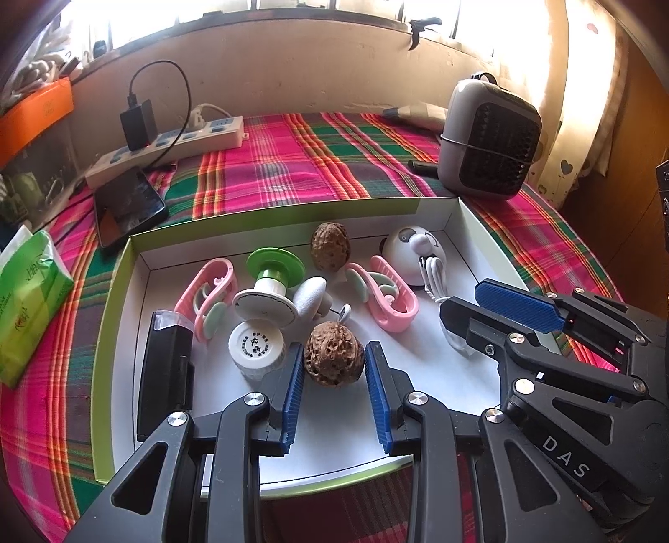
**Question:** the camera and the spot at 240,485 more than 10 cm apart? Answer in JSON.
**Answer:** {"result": false}

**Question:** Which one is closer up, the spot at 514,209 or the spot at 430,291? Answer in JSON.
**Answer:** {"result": "spot at 430,291"}

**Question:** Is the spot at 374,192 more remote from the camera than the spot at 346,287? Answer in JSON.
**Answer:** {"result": true}

